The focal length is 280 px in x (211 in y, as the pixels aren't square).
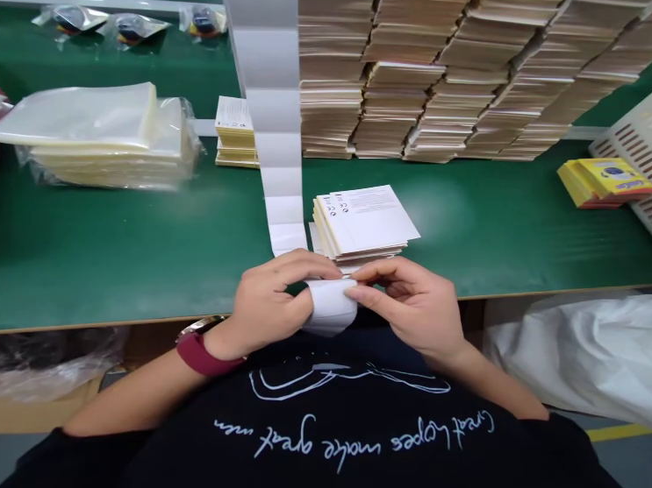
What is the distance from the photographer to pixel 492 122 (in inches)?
15.03

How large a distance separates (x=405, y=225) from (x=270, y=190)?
149 millimetres

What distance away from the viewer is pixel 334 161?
1.410 feet

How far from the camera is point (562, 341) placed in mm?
471

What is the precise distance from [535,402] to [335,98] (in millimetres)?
480

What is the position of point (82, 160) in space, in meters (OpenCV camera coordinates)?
(-0.251, -0.114, 0.283)

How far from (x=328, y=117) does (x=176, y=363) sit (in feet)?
1.280

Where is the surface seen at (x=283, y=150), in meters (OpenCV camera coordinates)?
(-0.039, -0.112, 0.258)

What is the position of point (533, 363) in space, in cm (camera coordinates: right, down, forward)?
(40.1, 30.9, 52.7)

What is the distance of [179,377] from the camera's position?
22.4cm

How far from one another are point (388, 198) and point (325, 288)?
0.527 feet

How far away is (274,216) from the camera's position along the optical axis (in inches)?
11.97

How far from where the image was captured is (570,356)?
0.456 m

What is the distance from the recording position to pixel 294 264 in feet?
0.673

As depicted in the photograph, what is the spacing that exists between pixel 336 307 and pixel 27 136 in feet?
1.201

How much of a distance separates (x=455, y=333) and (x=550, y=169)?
459mm

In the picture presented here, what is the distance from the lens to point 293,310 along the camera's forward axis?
0.660ft

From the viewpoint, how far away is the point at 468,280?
36.1cm
